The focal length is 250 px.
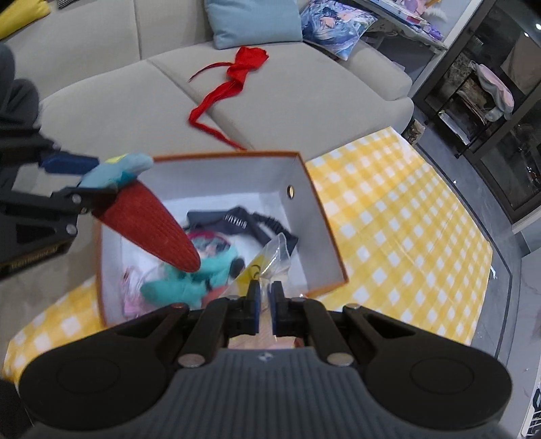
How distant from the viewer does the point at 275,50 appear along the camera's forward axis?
29.87 inches

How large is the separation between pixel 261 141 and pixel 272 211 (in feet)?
0.579

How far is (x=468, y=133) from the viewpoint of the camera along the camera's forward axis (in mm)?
1676

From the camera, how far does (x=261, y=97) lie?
1.960 ft

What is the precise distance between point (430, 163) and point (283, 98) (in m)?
1.461

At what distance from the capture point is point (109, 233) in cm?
29.8

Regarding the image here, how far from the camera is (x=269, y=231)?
16.93 inches

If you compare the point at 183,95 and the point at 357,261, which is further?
the point at 183,95

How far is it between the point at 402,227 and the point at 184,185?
478mm

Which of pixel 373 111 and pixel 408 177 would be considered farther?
pixel 373 111

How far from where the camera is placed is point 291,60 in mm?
752

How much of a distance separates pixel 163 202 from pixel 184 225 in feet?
0.190

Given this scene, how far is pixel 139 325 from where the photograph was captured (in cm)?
7.2

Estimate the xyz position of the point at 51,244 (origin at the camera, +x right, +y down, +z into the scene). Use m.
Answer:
(-0.112, 0.009, 0.096)

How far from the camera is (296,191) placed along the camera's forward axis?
412 mm

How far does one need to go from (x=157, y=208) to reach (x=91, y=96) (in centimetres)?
58.3

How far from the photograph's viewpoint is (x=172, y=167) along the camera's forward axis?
1.120 feet

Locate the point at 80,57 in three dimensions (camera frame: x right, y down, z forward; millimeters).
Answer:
(-553, -509, 468)

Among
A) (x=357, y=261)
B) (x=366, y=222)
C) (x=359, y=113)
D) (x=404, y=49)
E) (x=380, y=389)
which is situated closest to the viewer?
(x=380, y=389)

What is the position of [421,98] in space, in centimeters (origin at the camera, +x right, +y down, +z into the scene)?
(147.9, -123.1, 185.0)

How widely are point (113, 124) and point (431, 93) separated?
100.59 inches

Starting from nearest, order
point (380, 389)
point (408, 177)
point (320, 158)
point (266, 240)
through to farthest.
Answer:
point (380, 389) < point (266, 240) < point (320, 158) < point (408, 177)

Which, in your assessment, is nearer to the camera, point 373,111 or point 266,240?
point 266,240
